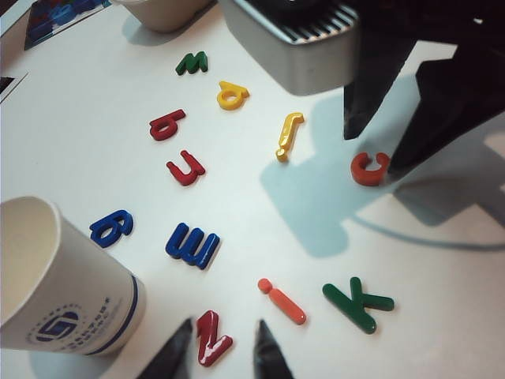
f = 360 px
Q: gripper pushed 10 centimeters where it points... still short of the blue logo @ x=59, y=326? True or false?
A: False
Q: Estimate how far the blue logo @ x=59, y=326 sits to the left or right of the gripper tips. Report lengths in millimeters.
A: 83 to the left
